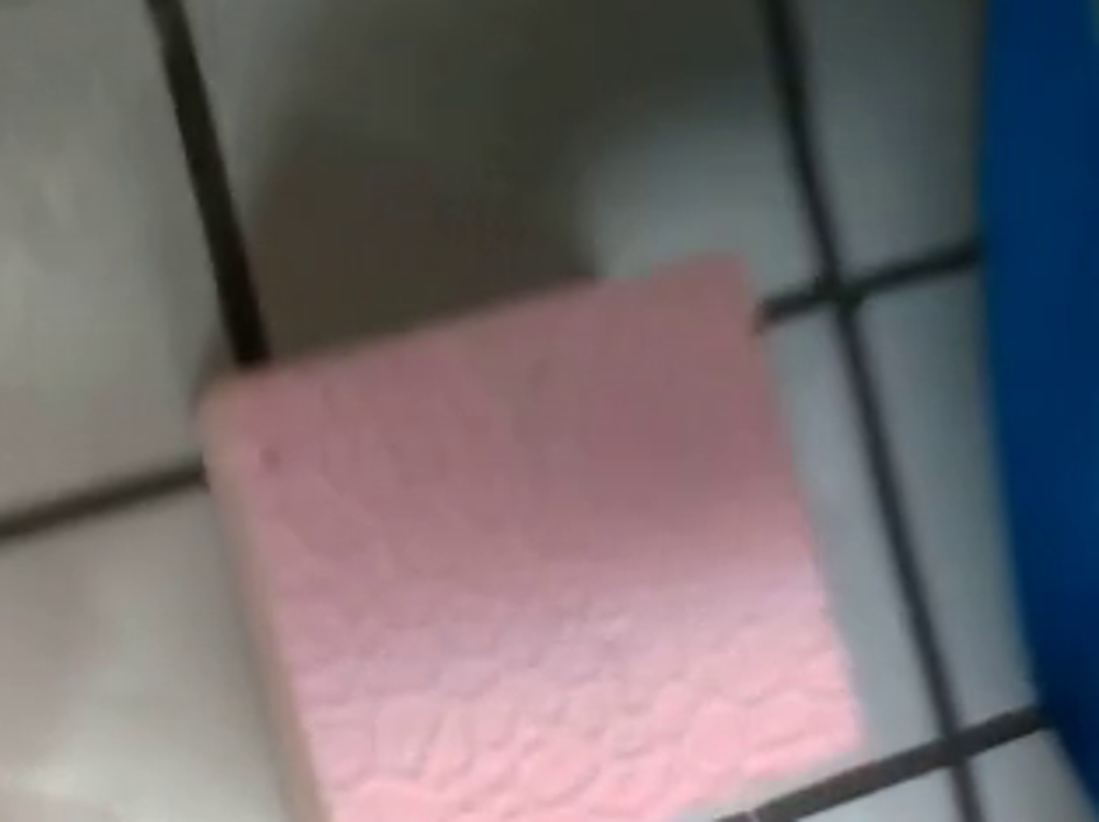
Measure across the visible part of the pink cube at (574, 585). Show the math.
Physical size ≈ 3.7 cm
Edges: (264, 666), (806, 526)
Apparent size = √((806 − 264)² + (666 − 526)²) = 560 px
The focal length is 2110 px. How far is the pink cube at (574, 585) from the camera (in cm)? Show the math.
Depth = focal length × physical size ÷ apparent size = 2110 × 3.7 ÷ 560 = 13.9 cm
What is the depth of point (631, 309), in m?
0.143
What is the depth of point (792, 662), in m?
0.145
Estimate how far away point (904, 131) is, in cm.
18.7
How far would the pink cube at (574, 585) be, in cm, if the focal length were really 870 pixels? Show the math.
Depth = focal length × physical size ÷ apparent size = 870 × 3.7 ÷ 560 = 5.7 cm
